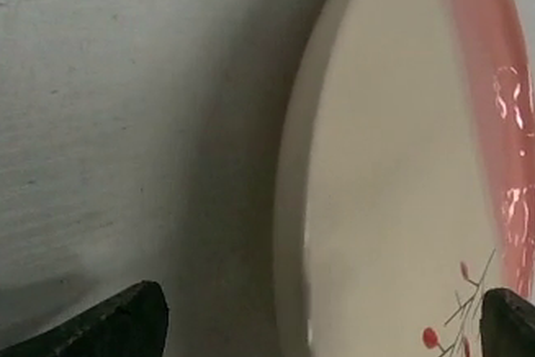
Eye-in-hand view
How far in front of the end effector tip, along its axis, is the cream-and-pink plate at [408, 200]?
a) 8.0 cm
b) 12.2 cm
a
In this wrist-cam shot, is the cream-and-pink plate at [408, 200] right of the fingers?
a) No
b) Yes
b
